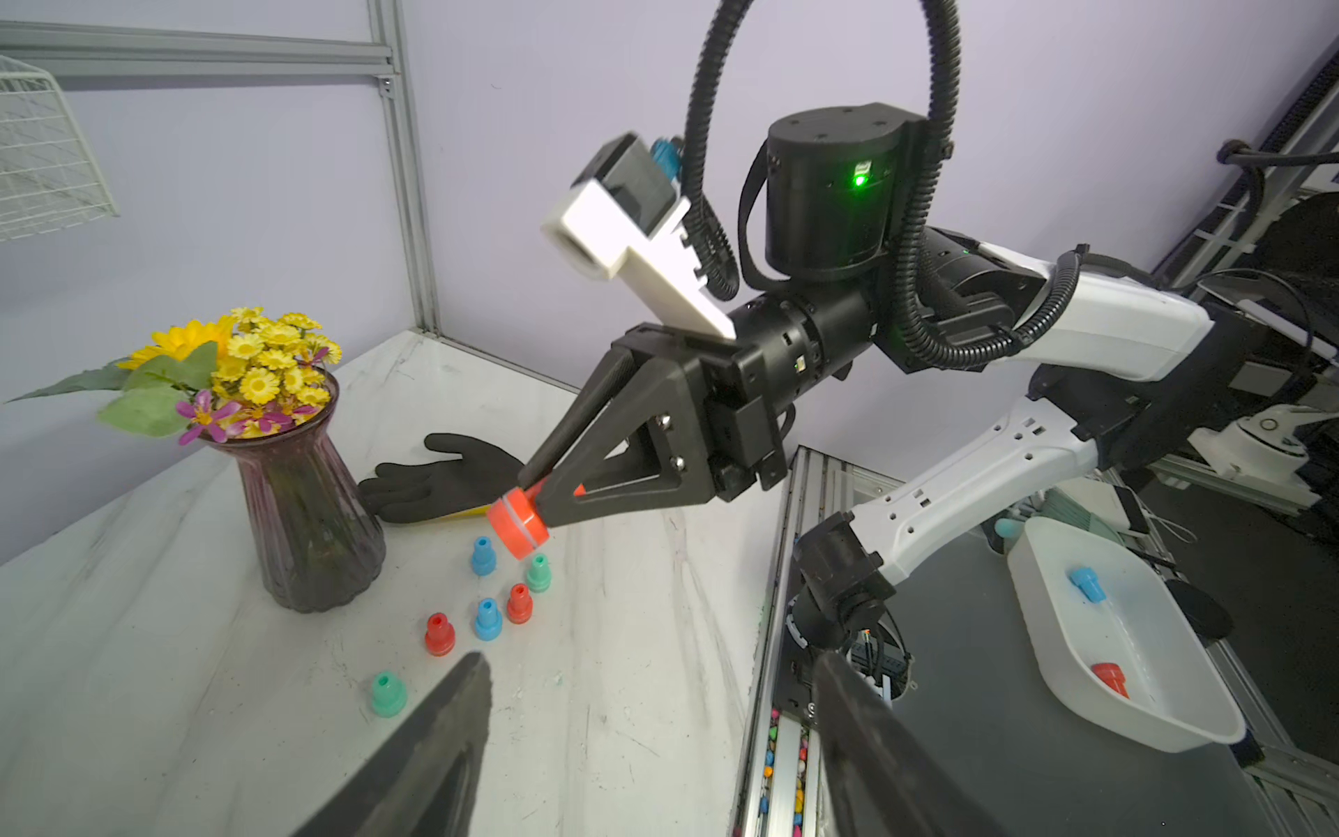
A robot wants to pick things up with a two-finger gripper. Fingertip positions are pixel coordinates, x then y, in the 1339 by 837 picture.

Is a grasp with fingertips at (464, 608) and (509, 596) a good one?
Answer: No

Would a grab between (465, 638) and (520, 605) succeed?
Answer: No

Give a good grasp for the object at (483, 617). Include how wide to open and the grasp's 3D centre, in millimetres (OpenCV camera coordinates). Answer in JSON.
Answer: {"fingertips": [[465, 632], [512, 621]], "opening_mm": 45, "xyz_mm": [-170, 201, 472]}

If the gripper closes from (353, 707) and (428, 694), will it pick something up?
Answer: Yes

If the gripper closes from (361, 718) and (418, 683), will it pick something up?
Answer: Yes

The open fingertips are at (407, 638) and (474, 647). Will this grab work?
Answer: Yes

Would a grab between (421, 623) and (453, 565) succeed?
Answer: No

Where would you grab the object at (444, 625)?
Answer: [[415, 651], [466, 631]]

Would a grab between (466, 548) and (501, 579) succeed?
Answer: Yes

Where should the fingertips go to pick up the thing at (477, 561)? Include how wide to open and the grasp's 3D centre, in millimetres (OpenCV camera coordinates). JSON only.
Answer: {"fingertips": [[462, 567], [505, 559]], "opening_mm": 45, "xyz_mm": [-194, 157, 523]}

